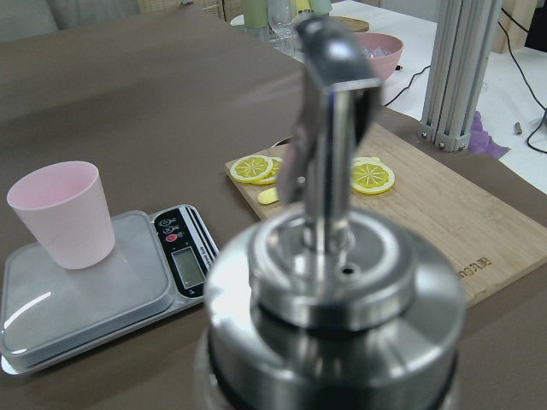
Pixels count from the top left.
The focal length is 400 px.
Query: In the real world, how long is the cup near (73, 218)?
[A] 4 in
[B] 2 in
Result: A
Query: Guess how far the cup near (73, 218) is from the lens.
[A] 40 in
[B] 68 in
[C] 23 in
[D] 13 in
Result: D
